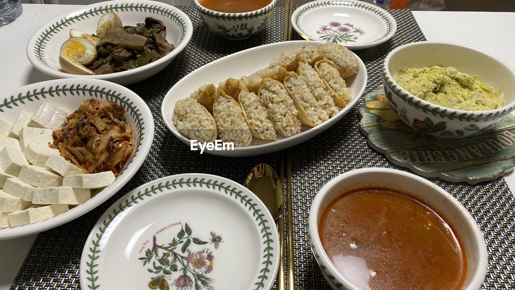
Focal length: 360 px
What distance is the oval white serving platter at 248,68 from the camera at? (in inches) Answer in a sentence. Relative to the camera, the oval white serving platter at 248,68 sits at a depth of 19.2 inches.
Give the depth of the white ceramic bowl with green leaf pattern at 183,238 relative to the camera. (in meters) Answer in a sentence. The white ceramic bowl with green leaf pattern at 183,238 has a depth from the camera of 0.322 meters.
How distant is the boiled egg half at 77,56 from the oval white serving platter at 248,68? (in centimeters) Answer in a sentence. From the oval white serving platter at 248,68 to the boiled egg half at 77,56 it is 22.9 centimeters.
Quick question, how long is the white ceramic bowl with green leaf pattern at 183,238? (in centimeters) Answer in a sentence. The estimated length of the white ceramic bowl with green leaf pattern at 183,238 is 16.8 centimeters.
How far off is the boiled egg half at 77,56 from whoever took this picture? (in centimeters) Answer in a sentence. Relative to the camera, the boiled egg half at 77,56 sits at a depth of 48.6 centimeters.
